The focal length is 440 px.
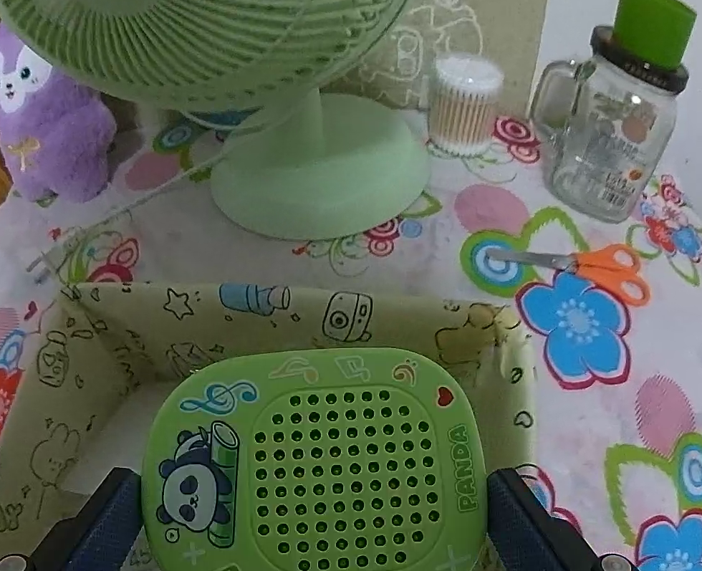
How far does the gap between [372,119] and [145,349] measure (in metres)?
0.261

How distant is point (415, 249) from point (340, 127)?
124 mm

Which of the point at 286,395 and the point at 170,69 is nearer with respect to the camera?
the point at 286,395

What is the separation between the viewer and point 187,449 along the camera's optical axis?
10.3cm

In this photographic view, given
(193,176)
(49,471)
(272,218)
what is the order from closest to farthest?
(49,471), (272,218), (193,176)

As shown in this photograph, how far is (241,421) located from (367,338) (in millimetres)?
64

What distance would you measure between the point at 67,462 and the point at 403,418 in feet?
0.506

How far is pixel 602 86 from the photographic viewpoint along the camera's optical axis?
0.240m

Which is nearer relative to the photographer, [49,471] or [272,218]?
[49,471]

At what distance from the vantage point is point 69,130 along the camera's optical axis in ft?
1.005

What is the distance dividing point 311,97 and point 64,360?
22.8 cm

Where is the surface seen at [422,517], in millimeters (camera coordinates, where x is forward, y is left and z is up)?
(98, -19, -57)

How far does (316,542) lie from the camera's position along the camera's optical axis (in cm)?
9.3

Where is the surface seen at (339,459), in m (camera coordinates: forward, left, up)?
(0.105, 0.002, -0.044)

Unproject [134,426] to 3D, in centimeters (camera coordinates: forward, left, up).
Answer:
(17.3, 9.7, -6.1)

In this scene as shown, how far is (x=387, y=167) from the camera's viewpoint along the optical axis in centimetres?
32.2

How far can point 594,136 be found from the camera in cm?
26.5

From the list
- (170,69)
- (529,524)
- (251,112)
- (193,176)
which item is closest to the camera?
(529,524)

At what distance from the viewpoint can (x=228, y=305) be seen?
0.160 metres

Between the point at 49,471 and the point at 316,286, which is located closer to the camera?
the point at 49,471

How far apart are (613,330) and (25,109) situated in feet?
1.578

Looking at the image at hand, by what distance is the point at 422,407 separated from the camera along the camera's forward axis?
11.4 cm

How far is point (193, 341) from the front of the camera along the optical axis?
0.577 ft
